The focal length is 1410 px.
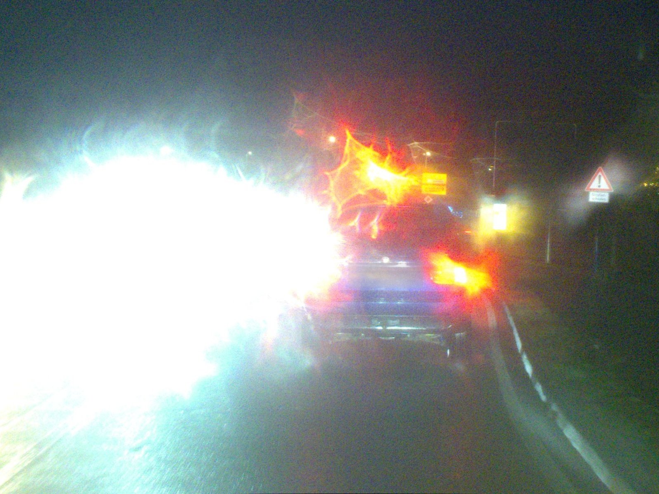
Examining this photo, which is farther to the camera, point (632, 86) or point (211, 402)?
point (632, 86)

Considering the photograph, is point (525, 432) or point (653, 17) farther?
point (653, 17)

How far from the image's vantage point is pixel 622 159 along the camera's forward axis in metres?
42.0

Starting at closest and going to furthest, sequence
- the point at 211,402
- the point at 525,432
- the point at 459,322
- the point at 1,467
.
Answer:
1. the point at 1,467
2. the point at 525,432
3. the point at 211,402
4. the point at 459,322

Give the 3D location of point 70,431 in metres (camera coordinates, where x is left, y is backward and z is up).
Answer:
(1.83, -9.98, -1.29)

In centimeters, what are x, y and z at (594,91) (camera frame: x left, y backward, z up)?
(-789, -4195, 461)

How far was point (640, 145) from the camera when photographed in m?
41.8

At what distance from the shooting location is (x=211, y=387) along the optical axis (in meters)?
12.5

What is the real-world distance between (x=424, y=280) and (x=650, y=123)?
29532 mm

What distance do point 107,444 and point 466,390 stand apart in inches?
193

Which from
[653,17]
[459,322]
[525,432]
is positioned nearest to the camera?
[525,432]

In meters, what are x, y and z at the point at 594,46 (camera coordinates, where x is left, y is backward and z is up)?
(-7.88, -41.80, 5.93)

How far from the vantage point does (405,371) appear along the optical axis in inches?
542

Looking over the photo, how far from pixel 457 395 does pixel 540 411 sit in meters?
2.35

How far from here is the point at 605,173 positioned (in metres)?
42.1

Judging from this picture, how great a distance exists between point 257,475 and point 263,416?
9.30 feet

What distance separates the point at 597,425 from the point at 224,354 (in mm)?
6587

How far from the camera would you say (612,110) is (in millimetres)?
41907

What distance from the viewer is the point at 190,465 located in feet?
28.7

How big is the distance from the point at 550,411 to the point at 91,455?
3764mm

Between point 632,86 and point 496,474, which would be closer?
point 496,474

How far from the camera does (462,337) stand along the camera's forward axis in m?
13.8

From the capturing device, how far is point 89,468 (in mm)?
8491
